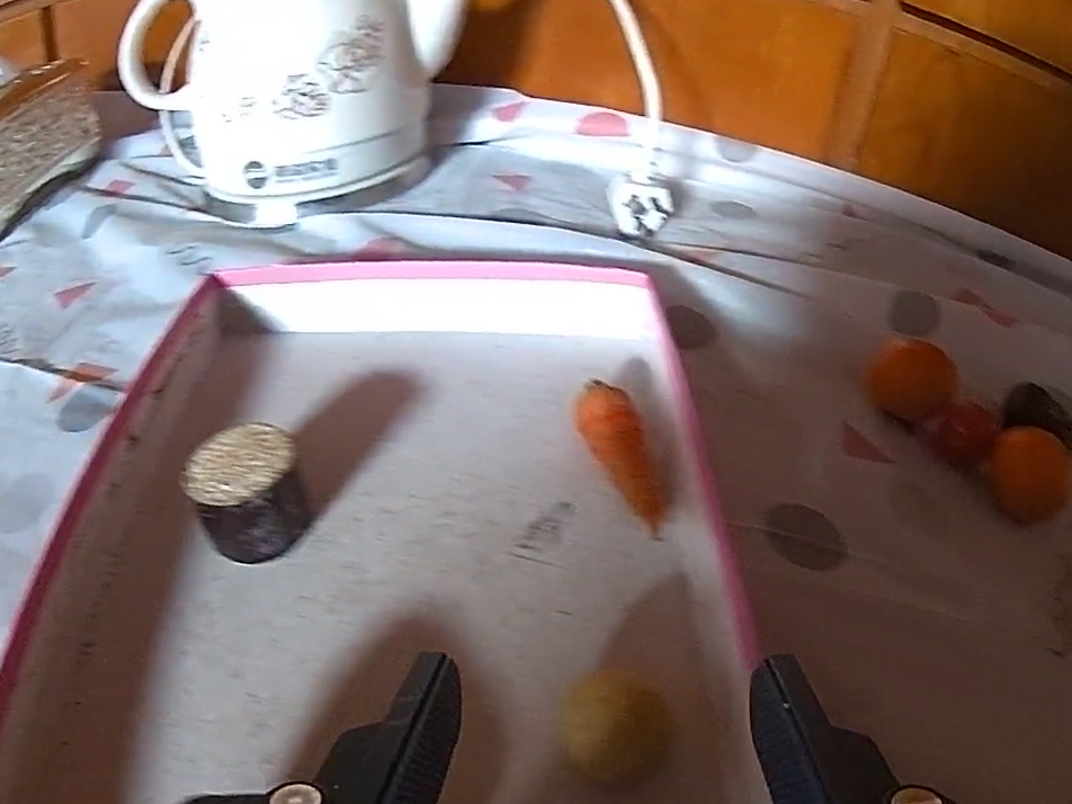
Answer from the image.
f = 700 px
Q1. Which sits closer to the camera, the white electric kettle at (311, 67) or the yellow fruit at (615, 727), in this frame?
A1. yellow fruit

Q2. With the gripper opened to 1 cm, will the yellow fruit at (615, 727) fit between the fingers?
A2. No

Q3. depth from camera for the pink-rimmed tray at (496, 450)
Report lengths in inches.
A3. 9.1

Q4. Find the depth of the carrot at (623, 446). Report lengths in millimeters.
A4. 220

